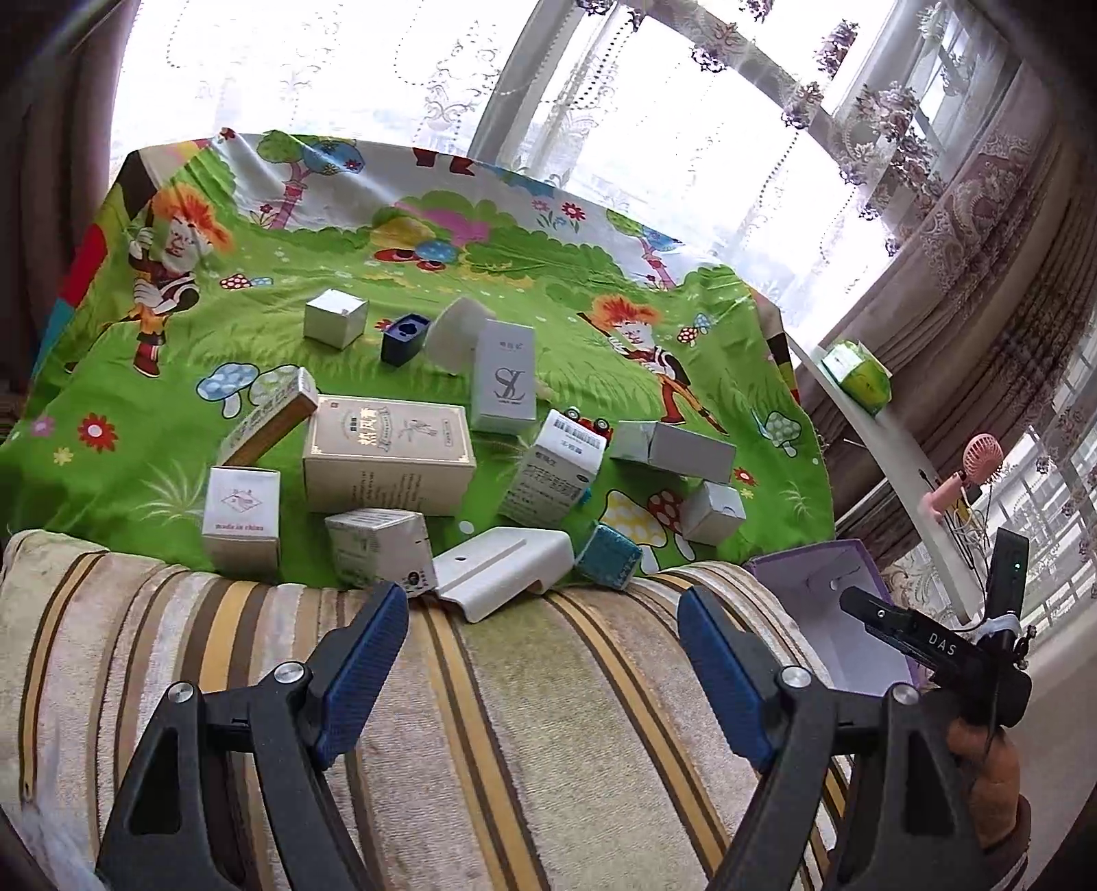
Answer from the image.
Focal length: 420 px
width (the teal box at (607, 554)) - 3.0 cm
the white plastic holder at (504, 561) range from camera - 19.7 cm
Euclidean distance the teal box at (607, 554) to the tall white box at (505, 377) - 15.6 cm
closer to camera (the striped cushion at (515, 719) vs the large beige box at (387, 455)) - the striped cushion
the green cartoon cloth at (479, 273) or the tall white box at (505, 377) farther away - the green cartoon cloth
